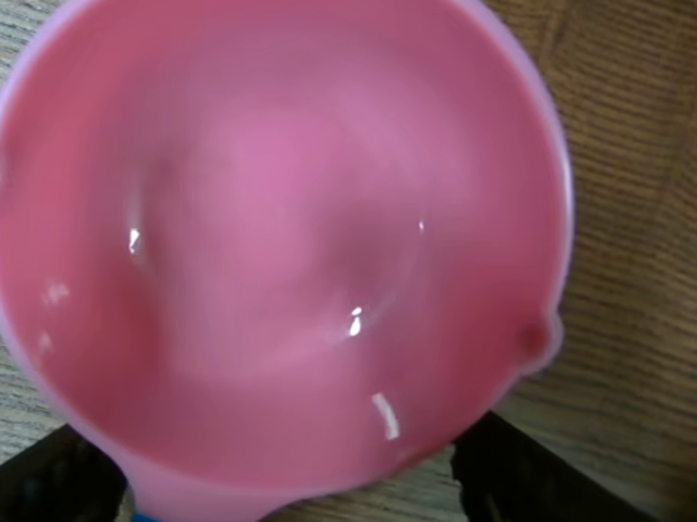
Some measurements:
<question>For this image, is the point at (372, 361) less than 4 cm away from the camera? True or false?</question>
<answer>False</answer>
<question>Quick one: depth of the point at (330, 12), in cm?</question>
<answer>Approximately 8.8 cm</answer>
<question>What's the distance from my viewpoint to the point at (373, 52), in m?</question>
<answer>Approximately 0.090 m</answer>
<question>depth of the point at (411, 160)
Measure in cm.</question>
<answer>Approximately 9.5 cm</answer>
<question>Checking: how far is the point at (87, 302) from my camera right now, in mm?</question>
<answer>Approximately 82 mm</answer>
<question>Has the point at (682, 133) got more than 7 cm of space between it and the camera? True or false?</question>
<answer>True</answer>
